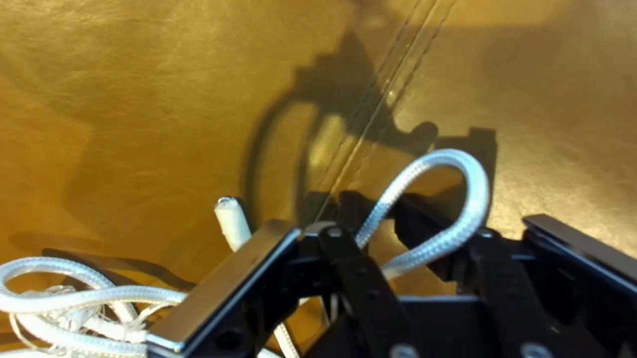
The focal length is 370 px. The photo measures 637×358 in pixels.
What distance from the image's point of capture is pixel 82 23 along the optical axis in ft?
0.467

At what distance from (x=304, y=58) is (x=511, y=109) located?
0.089m

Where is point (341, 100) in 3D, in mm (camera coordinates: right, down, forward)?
(10, -33, 154)

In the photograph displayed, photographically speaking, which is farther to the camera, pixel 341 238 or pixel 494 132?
pixel 494 132

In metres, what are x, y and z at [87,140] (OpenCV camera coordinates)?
(-0.100, -0.016, 0.158)

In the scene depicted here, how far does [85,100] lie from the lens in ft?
0.500

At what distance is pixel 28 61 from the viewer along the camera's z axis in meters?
0.146

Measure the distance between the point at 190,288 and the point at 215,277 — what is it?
0.089 m

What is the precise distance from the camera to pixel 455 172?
16.4 cm

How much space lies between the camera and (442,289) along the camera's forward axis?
0.183m

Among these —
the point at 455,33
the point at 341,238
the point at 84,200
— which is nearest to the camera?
the point at 341,238

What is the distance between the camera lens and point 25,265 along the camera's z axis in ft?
0.554

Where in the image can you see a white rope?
[478,193]

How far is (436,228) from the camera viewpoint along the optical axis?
134 mm

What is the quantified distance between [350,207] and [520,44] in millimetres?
97

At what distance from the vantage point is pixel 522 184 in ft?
0.531

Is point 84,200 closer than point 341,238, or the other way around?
point 341,238
